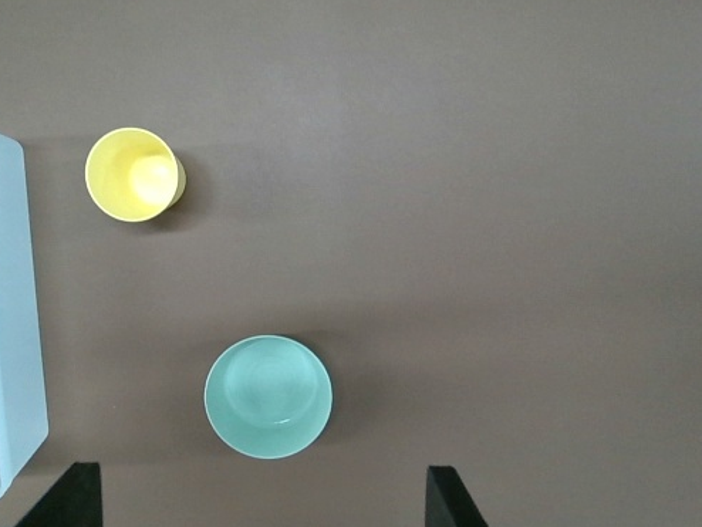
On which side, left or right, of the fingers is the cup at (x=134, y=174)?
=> left
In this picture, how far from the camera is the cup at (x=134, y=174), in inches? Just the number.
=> 20.7
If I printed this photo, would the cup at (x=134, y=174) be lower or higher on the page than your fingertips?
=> higher
